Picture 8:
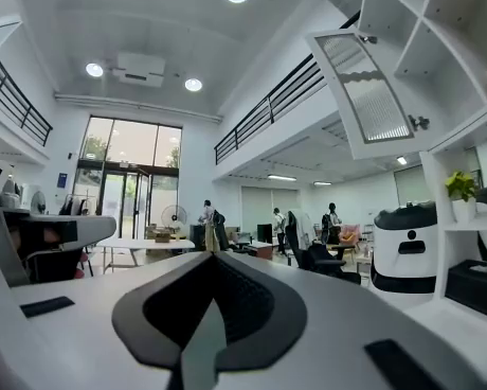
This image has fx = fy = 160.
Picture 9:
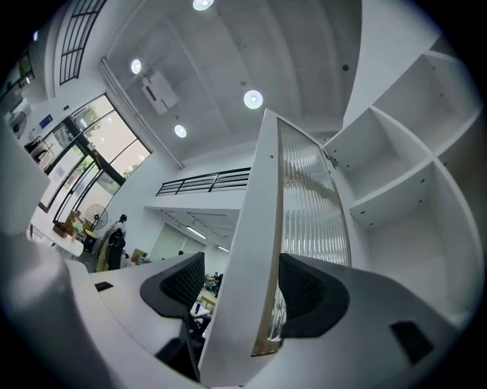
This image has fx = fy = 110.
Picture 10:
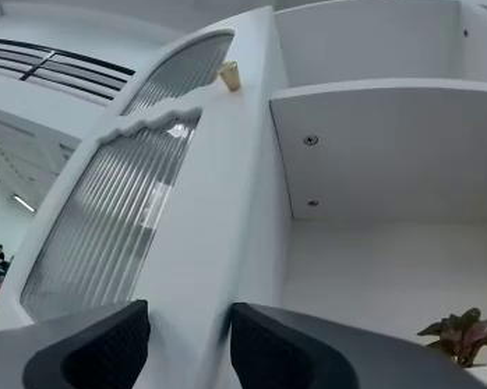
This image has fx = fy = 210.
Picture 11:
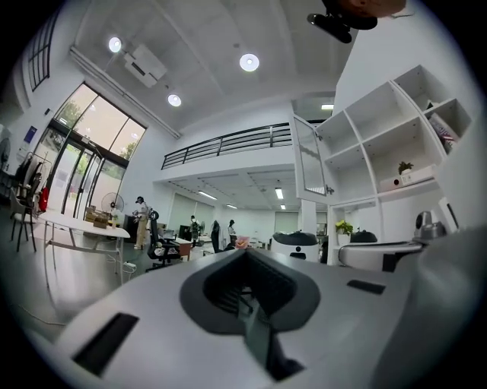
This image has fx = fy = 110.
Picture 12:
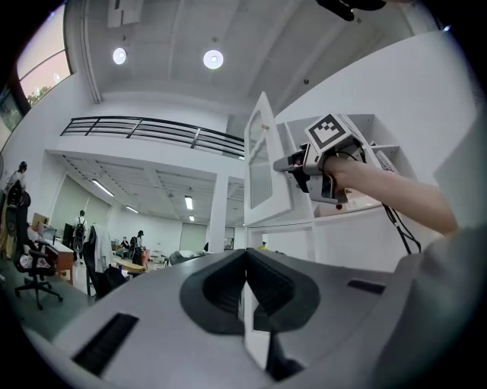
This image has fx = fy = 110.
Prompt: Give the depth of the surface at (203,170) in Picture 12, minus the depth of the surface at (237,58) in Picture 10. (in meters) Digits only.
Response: 1.81

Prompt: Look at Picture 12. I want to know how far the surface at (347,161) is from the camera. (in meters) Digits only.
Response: 0.16

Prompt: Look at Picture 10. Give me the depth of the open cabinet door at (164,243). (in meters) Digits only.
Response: 0.12

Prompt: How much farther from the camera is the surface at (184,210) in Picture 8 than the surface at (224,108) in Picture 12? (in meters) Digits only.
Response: 1.59

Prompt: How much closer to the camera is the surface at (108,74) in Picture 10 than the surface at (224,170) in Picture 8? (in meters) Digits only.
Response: 2.84

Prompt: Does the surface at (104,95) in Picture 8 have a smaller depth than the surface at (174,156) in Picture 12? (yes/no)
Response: No

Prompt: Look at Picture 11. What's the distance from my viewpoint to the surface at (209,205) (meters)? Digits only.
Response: 6.74

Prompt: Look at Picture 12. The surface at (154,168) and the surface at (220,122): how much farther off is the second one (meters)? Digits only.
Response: 1.26

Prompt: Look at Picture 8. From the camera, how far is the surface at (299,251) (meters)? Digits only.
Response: 1.50

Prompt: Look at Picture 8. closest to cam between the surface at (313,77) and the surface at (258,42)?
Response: surface at (313,77)

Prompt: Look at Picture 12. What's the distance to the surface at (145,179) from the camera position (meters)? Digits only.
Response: 2.47

